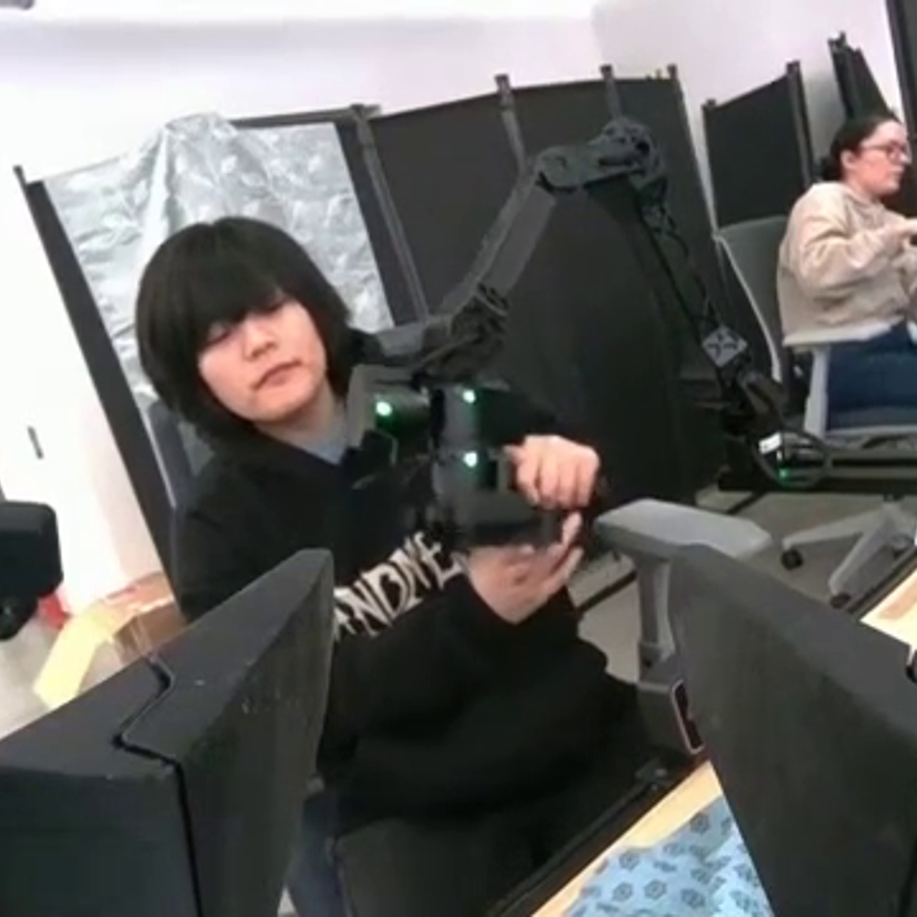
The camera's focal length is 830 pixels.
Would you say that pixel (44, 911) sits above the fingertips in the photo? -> No.
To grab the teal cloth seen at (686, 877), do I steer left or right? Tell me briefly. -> From what I can see, right.
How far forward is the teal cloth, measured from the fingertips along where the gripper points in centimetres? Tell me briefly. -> 18.6 cm along the approach axis.
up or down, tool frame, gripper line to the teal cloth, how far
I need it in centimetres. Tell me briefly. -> A correction of 25.3 cm down.
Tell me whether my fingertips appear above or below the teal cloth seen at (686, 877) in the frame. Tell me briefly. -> The fingertips appear above the teal cloth seen at (686, 877) in the frame.
